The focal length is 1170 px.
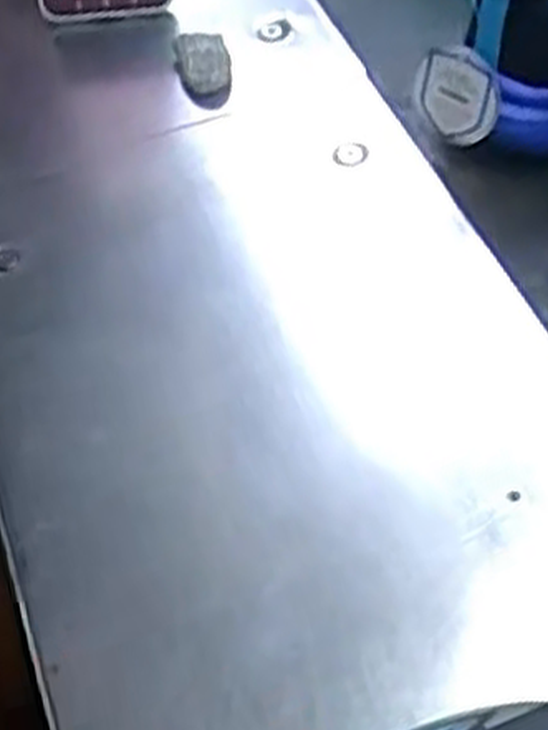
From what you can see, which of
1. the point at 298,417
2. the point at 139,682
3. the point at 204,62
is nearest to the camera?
the point at 139,682

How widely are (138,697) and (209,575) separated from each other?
0.050 meters

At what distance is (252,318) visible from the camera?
496 millimetres

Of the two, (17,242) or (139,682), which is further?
(17,242)

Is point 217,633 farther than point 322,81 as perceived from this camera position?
No

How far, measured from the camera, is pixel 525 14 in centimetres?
53.1

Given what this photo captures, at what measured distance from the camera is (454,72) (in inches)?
22.02

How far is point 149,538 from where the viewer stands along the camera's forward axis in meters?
0.432

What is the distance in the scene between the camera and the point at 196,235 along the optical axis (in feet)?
1.704

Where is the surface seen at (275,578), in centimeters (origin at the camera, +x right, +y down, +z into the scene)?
(0.0, 7.7, 42.6)

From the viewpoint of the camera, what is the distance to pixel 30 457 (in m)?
0.461

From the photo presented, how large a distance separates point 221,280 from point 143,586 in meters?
0.145

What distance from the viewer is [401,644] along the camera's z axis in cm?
41.8

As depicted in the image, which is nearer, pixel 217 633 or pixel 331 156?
pixel 217 633

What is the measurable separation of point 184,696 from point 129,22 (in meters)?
0.397

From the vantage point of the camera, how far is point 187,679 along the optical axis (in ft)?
1.319

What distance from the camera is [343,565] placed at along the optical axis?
1.425 ft

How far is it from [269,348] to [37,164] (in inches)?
6.74

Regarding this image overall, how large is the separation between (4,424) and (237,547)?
0.116m

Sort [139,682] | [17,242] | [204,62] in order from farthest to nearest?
[204,62]
[17,242]
[139,682]

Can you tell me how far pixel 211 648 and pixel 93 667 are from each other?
41 mm

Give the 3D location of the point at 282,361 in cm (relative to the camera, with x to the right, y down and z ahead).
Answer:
(0.3, -0.1, 48.9)

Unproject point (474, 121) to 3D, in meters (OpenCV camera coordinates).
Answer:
(0.096, -0.117, 0.565)
